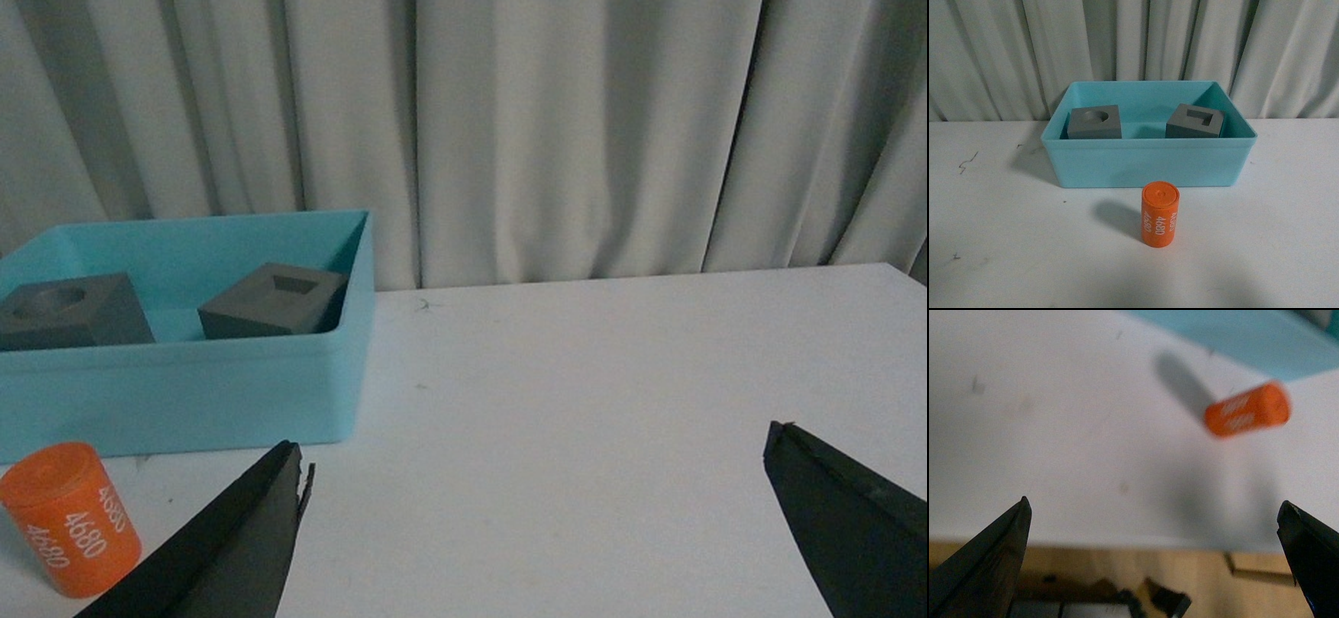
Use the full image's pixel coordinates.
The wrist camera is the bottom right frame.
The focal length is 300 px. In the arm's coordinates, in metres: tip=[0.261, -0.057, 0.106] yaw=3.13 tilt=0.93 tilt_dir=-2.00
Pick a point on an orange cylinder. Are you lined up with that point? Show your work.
Orange cylinder: pixel (1248, 409)
Spot straight below the gripper: (1027, 519)
Offset right in the picture ≈ 0.191 m
Offset up in the picture ≈ 0.112 m
Picture right, in the arm's axes = (cos(yaw), sin(yaw)) = (cos(3.13), sin(3.13)) = (-1.000, 0.012)
Picture up, in the arm's axes = (-sin(yaw), cos(yaw)) = (-0.012, -1.000)
Move = offset right × picture right + offset up × picture up = 0.191 × (-1.000, 0.012) + 0.112 × (-0.012, -1.000) = (-0.192, -0.110) m
Goal = tip + move = (0.261, -0.057) + (-0.192, -0.110) = (0.069, -0.167) m
Length of the move = √((-0.192)² + (-0.110)²) = 0.221 m
Lined up (within 0.02 m)? 0.221 ≥ 0.02, so no
